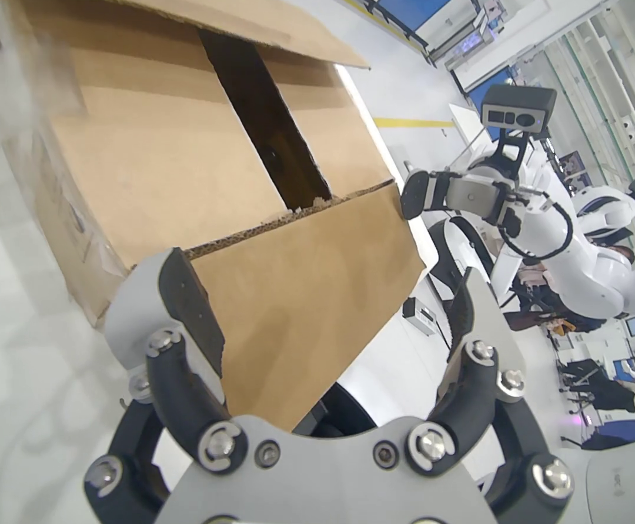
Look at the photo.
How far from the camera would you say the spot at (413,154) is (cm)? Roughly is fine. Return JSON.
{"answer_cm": 269}
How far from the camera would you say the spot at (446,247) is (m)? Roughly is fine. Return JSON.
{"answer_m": 1.83}
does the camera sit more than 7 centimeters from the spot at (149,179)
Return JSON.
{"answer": true}
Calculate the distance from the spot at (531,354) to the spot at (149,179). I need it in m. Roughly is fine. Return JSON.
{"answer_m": 4.47}
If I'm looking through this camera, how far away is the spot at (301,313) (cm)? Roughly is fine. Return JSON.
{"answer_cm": 19}
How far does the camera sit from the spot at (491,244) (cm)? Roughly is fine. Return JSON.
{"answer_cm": 203}
